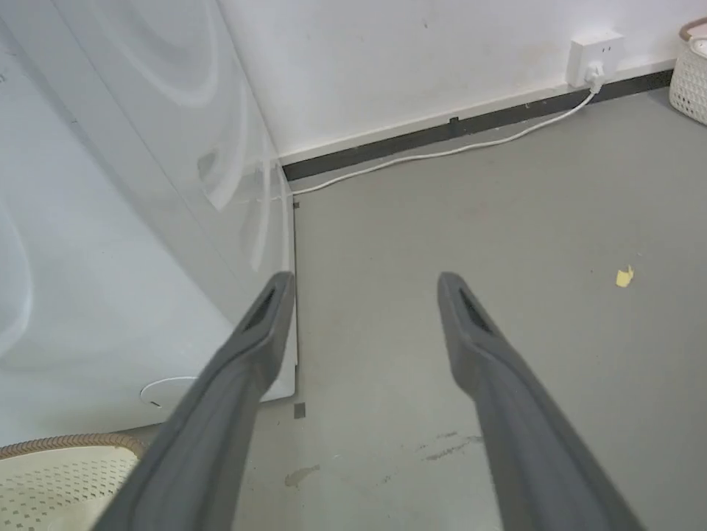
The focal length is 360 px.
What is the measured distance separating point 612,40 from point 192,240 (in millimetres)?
884

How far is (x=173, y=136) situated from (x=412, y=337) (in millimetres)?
402

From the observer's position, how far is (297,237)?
0.740 metres

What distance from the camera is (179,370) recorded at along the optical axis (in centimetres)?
39.3

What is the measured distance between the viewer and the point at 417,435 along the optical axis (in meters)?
0.450

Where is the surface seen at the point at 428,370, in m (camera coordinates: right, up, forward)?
(0.103, -0.146, 0.502)

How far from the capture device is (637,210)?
1.964 ft

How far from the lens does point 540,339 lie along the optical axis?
497mm

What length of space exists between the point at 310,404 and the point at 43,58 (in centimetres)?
45.6

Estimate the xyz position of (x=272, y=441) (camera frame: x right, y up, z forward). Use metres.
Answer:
(-0.110, -0.235, 0.482)

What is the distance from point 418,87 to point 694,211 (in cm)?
53.7

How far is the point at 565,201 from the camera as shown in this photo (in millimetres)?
645

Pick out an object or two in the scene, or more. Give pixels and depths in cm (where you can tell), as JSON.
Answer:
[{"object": "white cord", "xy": [446, 150]}, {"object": "yellow scrap", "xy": [623, 276], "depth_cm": 53.0}, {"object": "washing machine", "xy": [71, 243], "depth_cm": 24.9}]

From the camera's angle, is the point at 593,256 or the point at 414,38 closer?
the point at 593,256

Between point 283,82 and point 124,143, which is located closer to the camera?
point 124,143

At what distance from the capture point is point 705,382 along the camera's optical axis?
0.415 meters

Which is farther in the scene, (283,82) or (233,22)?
(283,82)

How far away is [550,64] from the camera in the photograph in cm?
73.9
